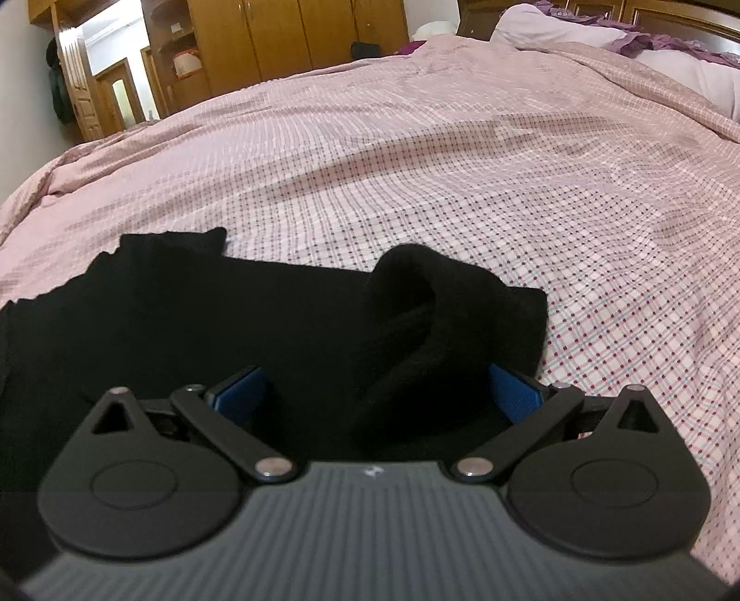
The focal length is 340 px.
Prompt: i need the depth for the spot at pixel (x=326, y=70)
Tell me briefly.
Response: Approximately 39.9 inches.

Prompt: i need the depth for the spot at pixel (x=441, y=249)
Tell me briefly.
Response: Approximately 7.8 inches.

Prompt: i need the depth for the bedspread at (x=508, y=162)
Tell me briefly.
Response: Approximately 11.2 inches.

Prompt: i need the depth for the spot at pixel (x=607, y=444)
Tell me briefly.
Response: Approximately 2.1 inches.

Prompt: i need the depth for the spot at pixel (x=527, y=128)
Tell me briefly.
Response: Approximately 12.8 inches.

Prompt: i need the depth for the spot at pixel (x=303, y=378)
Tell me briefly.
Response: Approximately 5.7 inches.

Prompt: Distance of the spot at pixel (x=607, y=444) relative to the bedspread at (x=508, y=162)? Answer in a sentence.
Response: They're about 11.2 inches apart.

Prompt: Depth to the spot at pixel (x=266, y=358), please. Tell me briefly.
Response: 6.1 inches from the camera.

